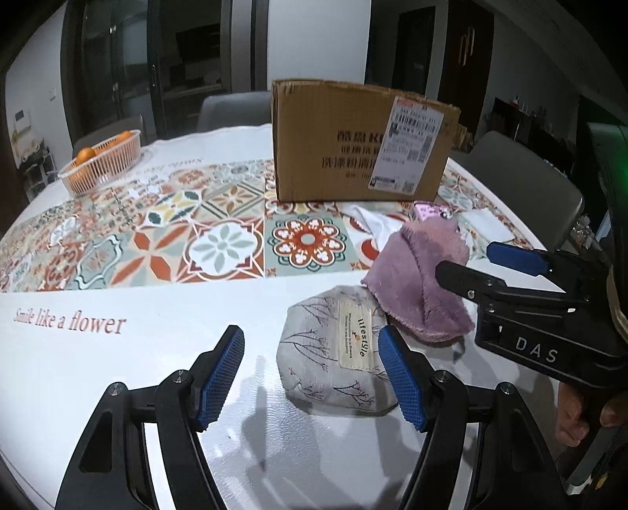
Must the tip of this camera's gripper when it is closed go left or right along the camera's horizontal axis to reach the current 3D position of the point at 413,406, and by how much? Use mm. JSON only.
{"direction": "right", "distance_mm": 35}

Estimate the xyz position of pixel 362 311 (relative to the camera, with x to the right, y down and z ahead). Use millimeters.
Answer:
(37, 32, 170)

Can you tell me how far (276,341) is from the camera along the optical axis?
6.80 inches

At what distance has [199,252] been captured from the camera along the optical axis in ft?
0.77

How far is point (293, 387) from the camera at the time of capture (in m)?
0.12

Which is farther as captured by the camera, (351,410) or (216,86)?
(216,86)

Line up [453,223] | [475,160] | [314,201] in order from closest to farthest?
[453,223] → [314,201] → [475,160]

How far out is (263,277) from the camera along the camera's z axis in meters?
0.21

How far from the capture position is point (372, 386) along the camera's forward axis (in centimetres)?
13.3

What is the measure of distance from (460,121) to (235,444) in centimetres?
306.0

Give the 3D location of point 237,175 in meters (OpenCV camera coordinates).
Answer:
(-0.120, -0.150, 0.363)

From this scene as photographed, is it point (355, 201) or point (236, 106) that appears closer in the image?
point (355, 201)

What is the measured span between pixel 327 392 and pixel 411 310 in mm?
92

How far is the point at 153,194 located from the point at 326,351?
1.215 feet

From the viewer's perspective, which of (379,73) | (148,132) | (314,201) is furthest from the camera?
(379,73)

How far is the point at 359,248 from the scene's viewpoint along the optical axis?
24.8 centimetres

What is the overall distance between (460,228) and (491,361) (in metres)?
0.20

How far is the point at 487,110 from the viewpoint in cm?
177.5

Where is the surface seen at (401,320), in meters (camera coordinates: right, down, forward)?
(0.066, 0.039, 0.165)

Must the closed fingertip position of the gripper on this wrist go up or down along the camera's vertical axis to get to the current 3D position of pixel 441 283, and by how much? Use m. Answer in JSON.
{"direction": "up", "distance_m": 0.024}

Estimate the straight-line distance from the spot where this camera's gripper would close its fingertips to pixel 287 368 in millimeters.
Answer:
27

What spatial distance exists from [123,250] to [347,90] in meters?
0.32

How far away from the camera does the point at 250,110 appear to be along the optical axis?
1.982 feet

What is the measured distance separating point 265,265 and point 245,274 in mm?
21

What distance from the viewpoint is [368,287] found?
188 mm

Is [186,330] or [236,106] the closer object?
[186,330]

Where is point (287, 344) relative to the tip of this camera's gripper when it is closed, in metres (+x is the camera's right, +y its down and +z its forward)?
(-0.014, 0.011, 0.007)
